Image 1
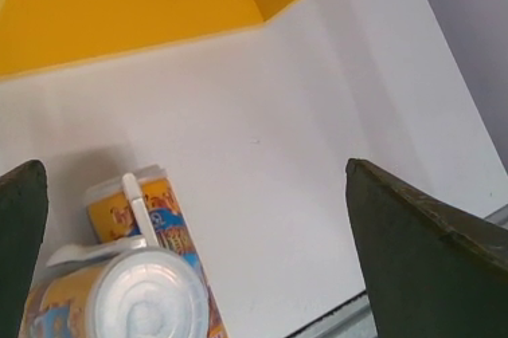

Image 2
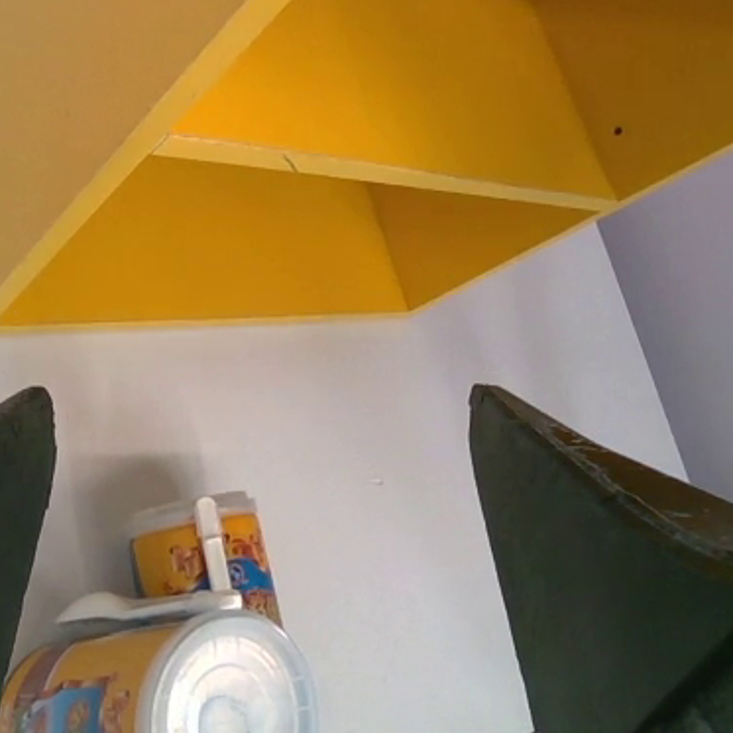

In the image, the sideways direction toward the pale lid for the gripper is left.
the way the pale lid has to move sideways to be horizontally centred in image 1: right.
